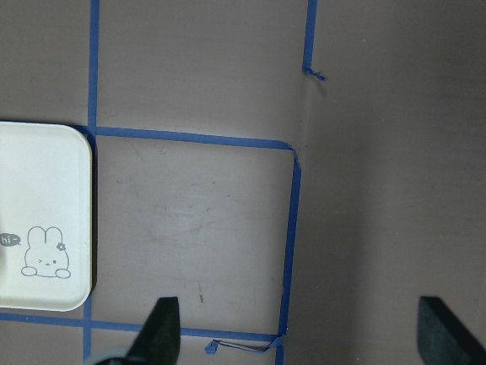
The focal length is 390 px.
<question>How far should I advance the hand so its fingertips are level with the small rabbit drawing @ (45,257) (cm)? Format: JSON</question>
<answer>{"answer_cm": 29.9}</answer>
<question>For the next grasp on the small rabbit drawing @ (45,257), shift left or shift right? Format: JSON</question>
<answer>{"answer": "left"}</answer>
